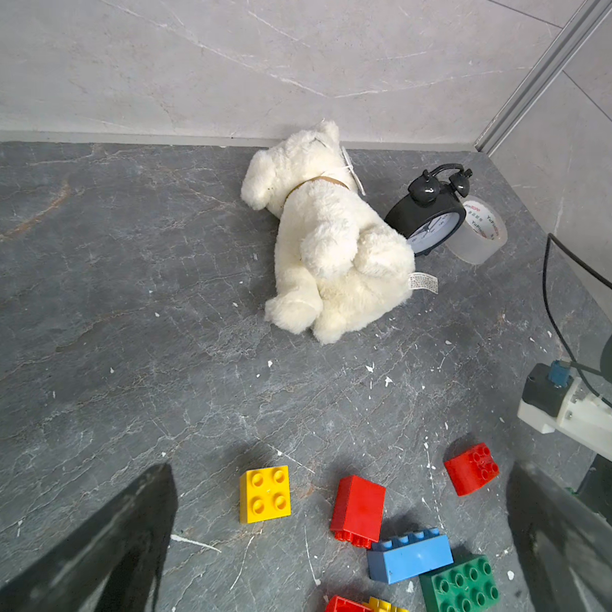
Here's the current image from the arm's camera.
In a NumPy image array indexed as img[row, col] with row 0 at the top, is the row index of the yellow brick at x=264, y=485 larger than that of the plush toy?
yes

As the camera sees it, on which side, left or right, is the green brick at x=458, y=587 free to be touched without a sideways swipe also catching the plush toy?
right

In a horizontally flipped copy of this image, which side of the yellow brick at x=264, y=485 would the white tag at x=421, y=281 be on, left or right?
left

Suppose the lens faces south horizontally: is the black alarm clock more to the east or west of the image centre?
west

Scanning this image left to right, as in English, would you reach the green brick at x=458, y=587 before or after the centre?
after

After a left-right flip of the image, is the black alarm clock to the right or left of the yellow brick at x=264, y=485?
left

